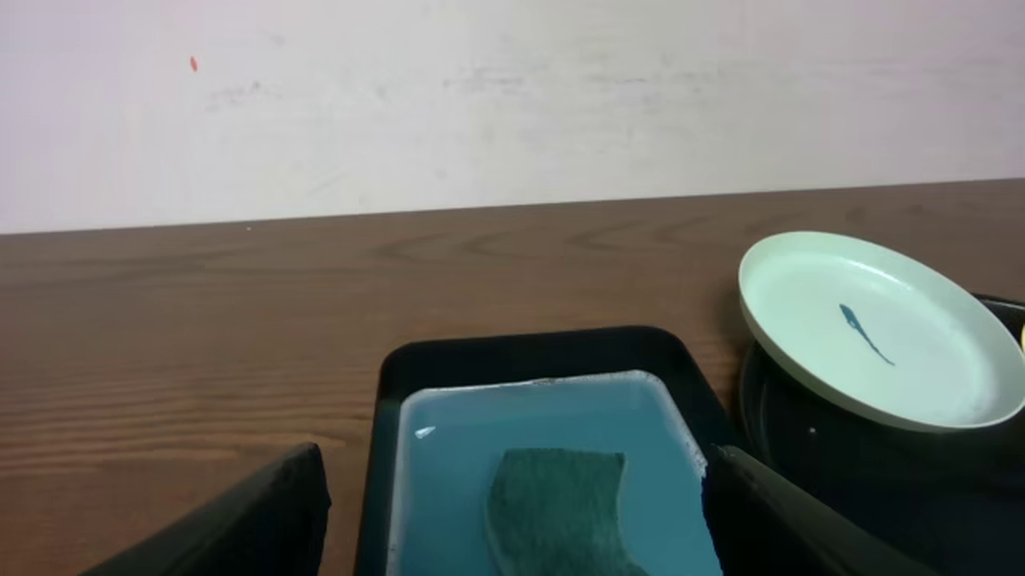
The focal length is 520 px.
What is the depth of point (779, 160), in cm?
65.0
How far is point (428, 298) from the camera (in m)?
0.45
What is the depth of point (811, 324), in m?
0.37
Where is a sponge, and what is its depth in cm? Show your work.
Position in the image: (553, 504)
Opposite edges: (487, 512), (617, 512)
Size in the image = 617 − 487 = 130 px
True size ≈ 6.1 cm
Distance = focal length × true size ÷ size in the image = 520 × 6.1 ÷ 130 = 24.4 cm
